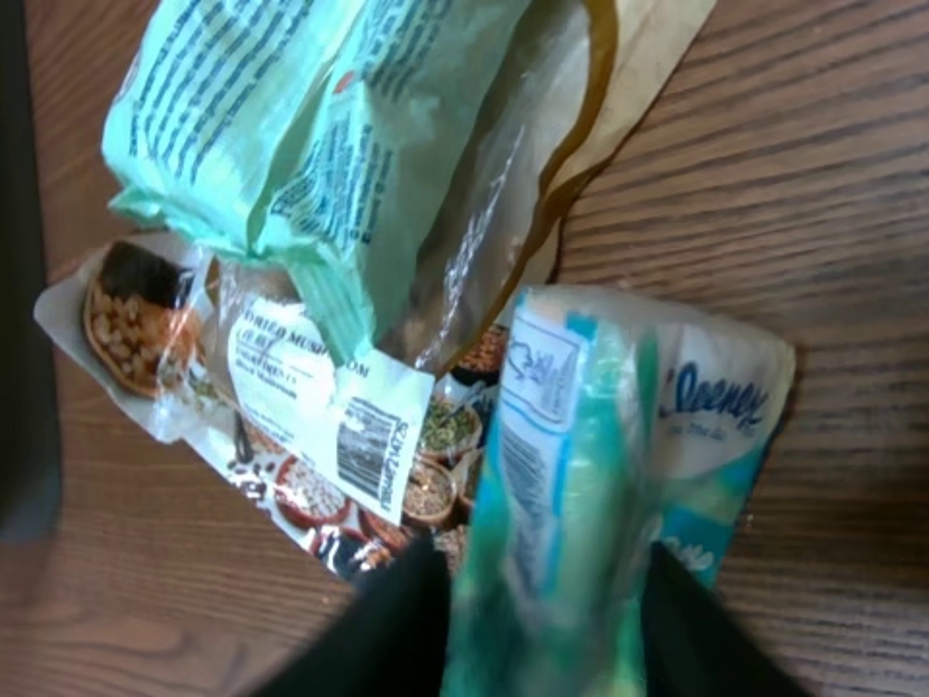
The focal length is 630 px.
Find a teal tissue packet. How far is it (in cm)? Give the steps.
Location: (293, 117)
Opposite edges: (134, 61), (446, 188)
Span in the image = √((446 − 134)² + (188 − 61)²) = 337 px
Real span ≈ 6.1 cm
Distance = focal length × real span ÷ span in the image = 630 × 6.1 ÷ 337 = 11.4 cm
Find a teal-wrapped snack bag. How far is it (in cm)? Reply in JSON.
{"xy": [645, 384], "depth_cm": 7.5}
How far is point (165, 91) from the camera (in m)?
0.11
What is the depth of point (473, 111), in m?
0.12
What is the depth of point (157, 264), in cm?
17.3
